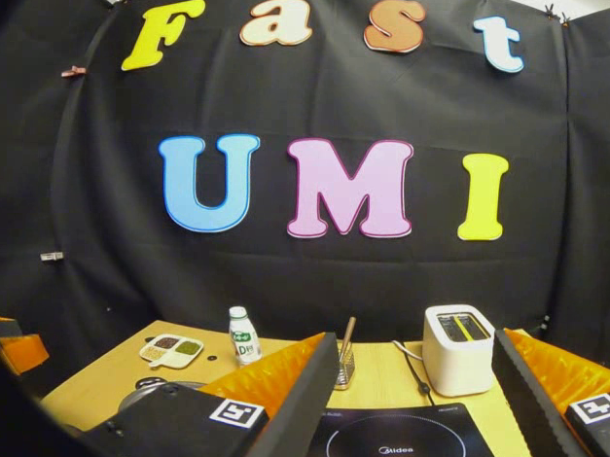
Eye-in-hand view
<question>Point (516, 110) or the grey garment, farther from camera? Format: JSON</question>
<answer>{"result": null}</answer>
<question>Locate a toaster and estimate the distance from the camera (inches). Format: JSON</question>
<answer>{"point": [458, 350], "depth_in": 18.7}</answer>
